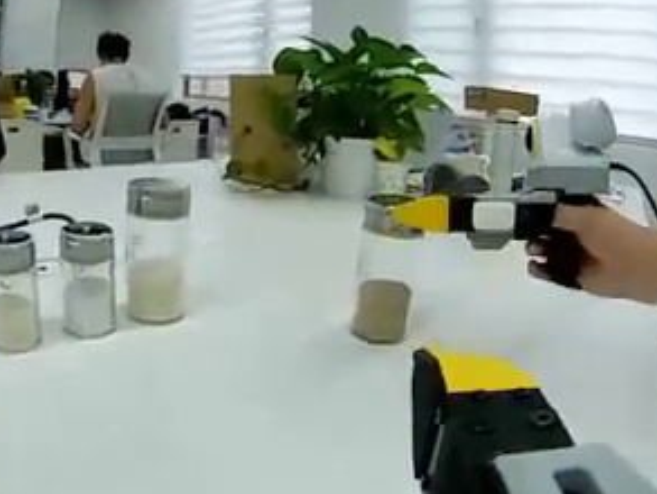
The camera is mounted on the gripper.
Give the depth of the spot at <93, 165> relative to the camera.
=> Somewhere near 243 cm.
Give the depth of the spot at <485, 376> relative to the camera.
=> Somewhere near 10 cm.
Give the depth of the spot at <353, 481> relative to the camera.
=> Somewhere near 25 cm.
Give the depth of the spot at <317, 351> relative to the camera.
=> Somewhere near 39 cm.
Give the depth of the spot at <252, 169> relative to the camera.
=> Somewhere near 103 cm.
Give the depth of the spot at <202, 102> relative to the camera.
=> Somewhere near 388 cm.
